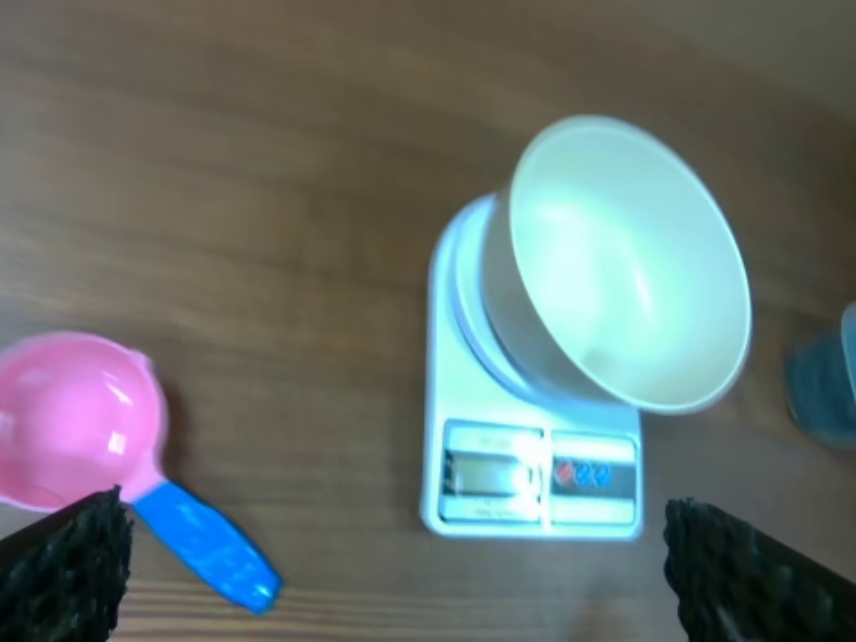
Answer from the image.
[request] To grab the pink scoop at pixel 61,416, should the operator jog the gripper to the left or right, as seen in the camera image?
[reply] left
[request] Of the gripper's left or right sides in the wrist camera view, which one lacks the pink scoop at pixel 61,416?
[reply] right
